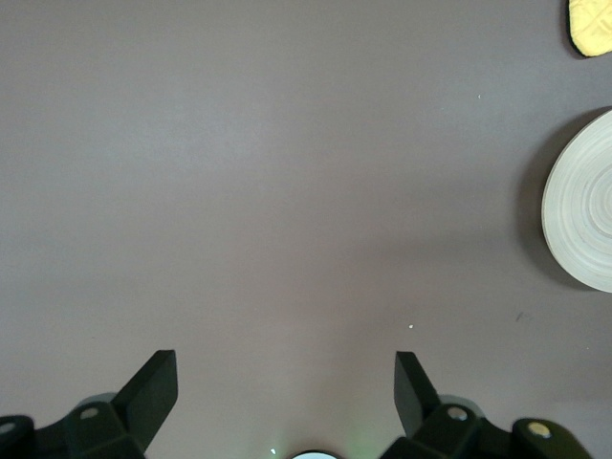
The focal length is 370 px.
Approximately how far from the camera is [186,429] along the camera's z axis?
2.325ft

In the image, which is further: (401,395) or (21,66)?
(21,66)

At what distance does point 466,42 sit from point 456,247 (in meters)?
0.32

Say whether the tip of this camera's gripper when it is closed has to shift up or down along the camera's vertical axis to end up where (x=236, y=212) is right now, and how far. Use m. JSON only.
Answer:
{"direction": "up", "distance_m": 0.097}

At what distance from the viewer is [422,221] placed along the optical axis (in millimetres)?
613

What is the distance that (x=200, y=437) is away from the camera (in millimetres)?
711

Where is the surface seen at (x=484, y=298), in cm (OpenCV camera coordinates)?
(30.3, 11.3, 63.8)

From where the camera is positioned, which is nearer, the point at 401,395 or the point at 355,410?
the point at 401,395

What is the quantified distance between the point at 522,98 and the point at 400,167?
0.21m

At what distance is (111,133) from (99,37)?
0.14 m

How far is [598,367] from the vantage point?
25.90 inches

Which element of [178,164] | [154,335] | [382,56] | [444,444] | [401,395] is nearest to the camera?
[444,444]

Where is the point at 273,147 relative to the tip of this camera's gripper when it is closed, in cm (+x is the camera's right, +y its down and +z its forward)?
(-4.7, -20.0, 43.0)

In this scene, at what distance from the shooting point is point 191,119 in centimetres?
59.0

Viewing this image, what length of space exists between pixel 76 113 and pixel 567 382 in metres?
0.97

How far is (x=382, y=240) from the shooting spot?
0.62 metres

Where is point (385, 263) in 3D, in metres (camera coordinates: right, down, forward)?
(0.130, 0.050, 0.630)

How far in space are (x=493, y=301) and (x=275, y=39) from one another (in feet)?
1.84

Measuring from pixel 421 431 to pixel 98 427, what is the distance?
0.09 m

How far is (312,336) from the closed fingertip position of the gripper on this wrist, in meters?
0.51

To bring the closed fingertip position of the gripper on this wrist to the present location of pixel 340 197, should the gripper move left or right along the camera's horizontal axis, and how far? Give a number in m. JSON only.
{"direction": "right", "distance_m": 0.062}

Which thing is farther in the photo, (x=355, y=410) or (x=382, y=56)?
(x=355, y=410)

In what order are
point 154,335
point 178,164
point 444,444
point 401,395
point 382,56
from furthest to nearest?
point 154,335
point 178,164
point 382,56
point 401,395
point 444,444

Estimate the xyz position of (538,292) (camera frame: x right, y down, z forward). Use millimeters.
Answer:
(396, 101, 634)

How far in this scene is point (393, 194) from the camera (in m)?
0.60

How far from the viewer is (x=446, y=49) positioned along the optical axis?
559 millimetres

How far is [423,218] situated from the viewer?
0.61 meters
